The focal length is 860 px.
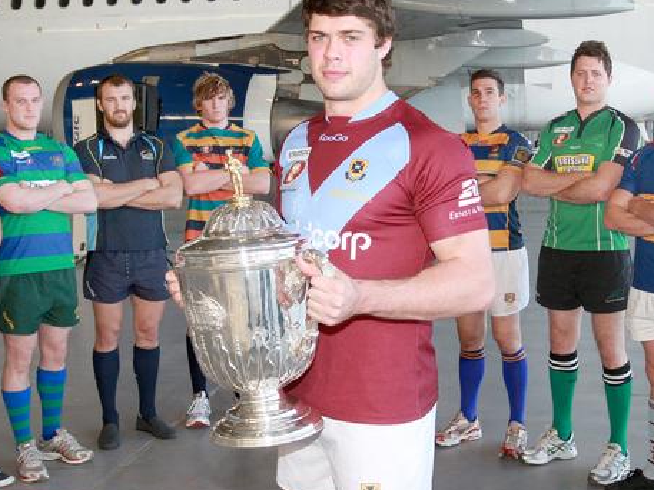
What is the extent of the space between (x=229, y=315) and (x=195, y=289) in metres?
0.08

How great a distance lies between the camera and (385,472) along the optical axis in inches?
70.7

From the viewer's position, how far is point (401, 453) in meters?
1.81

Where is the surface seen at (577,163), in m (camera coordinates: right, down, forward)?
(1.08, -0.35, 3.64)

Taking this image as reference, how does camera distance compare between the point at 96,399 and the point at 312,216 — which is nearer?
the point at 312,216

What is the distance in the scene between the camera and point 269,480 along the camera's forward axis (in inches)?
144

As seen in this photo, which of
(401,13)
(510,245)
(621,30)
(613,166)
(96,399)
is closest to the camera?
(613,166)

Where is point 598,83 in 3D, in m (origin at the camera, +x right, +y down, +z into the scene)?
(1.13, -0.67, 3.50)

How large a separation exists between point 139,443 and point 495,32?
5.07 meters

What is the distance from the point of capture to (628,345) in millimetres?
5629

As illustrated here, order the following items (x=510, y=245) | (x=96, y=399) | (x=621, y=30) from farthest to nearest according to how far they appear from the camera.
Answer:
1. (x=621, y=30)
2. (x=96, y=399)
3. (x=510, y=245)

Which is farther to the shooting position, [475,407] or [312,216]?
[475,407]

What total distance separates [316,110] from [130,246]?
483cm

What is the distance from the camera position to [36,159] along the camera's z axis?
3739 mm

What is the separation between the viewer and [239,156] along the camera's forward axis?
14.7ft

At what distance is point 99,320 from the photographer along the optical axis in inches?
165

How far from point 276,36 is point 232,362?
7.45 meters

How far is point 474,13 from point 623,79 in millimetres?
3284

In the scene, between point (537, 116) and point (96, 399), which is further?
point (537, 116)

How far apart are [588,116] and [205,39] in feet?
23.4

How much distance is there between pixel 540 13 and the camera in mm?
6653

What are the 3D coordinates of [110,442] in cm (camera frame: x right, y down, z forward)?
(-101, 93, 413)

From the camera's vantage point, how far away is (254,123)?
8198 mm
